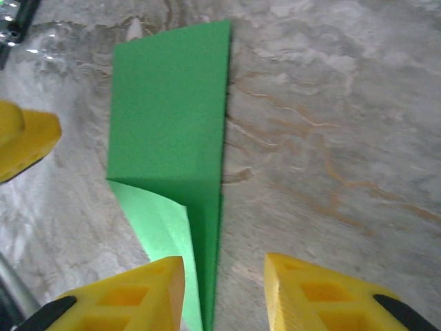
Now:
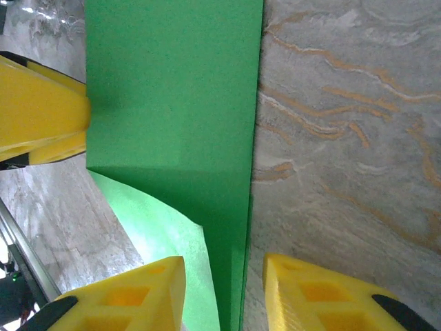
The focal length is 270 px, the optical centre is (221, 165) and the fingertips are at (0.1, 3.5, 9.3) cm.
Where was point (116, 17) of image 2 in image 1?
[133, 68]
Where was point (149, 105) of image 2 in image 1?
[153, 130]
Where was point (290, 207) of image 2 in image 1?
[250, 199]
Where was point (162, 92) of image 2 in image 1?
[159, 121]
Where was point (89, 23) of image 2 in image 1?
[114, 70]
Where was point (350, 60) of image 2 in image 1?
[283, 102]
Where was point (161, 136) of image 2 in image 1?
[161, 152]
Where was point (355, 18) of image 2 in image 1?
[285, 77]
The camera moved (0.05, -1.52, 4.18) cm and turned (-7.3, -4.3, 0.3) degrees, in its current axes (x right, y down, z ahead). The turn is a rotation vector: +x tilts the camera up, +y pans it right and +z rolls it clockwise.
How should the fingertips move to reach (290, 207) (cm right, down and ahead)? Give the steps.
Match in image 1: (250, 199)
Lens distortion: small
With the camera's turn undone = (250, 199) rotated by (7.3, 4.3, -0.3) degrees = (271, 164)
Disparity in y = 164 - 207 = -43 px
Pixels from centre = 164 - 165 = -1 px
Depth = (focal length · move down - pixels from centre · move ahead) / disparity = (270 · (-1.52) - (-1) · 4.18) / (-43) = (-410.4 - (-4.18)) / (-43) = -406.22 / (-43) = 9.4 cm
Right of the camera = (x - centre x) · depth / focal length = (290 - 221) · 9.4 / 270 = 2.4 cm
Down from the camera = (y - centre y) · depth / focal length = (207 - 165) · 9.4 / 270 = 1.5 cm
From the fingertips = (right, down, depth) - fingertips = (2.4, 1.5, 9.4) - (0.1, 3.5, 9.3) = (2.3, -2.0, 0.1) cm
Is that point where the fingertips would close? maybe
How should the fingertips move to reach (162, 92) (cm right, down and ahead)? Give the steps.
Match in image 1: (159, 121)
Lens distortion: small
With the camera's turn undone = (159, 121) rotated by (7.3, 4.3, -0.3) degrees = (178, 86)
Disparity in x = 178 - 162 = 16 px
Pixels from centre = 178 - 221 = -43 px
Depth = (focal length · move right - pixels from centre · move ahead) / disparity = (270 · 0.05 - (-43) · 4.18) / 16 = (13.5 - (-179.74)) / 16 = 193.24 / 16 = 12.1 cm
Right of the camera = (x - centre x) · depth / focal length = (162 - 221) · 12.1 / 270 = -2.6 cm
Down from the camera = (y - centre y) · depth / focal length = (92 - 165) · 12.1 / 270 = -3.3 cm
From the fingertips = (right, down, depth) - fingertips = (-2.6, -3.3, 12.1) - (0.1, 3.5, 9.3) = (-2.7, -6.8, 2.8) cm
Is that point where the fingertips would close? no
